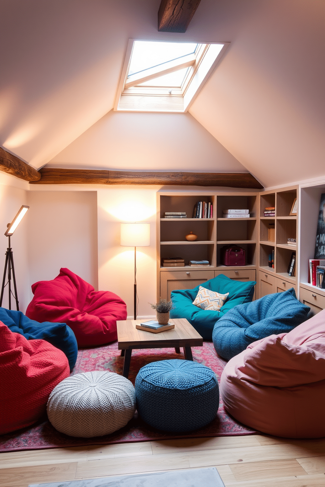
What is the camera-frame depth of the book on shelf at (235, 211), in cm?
538.3
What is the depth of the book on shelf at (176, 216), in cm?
530.9
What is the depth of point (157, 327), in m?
3.559
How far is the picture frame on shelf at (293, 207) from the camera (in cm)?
454.7
